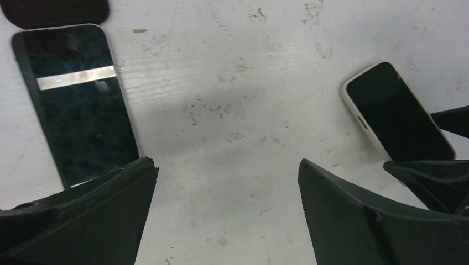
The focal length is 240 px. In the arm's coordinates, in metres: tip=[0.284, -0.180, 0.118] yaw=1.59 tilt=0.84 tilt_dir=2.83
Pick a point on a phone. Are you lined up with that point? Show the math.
Phone: at (397, 124)
Where the gripper would land, going straight down: (194, 141)
Offset right in the image ≈ 0.243 m
Offset up in the image ≈ 0.017 m
Image right, in the arm's axes = (cos(yaw), sin(yaw)) = (cos(1.59), sin(1.59)) = (-0.019, 1.000)
Image up, in the arm's axes = (-sin(yaw), cos(yaw)) = (-1.000, -0.019)
Move = offset right × image right + offset up × image up = 0.243 × (-0.019, 1.000) + 0.017 × (-1.000, -0.019) = (-0.022, 0.243) m
Goal = tip + move = (0.284, -0.180) + (-0.022, 0.243) = (0.262, 0.063) m
Length of the move = √((-0.022)² + 0.243²) = 0.244 m
Lined up (within 0.02 m)? 0.244 ≥ 0.02, so no
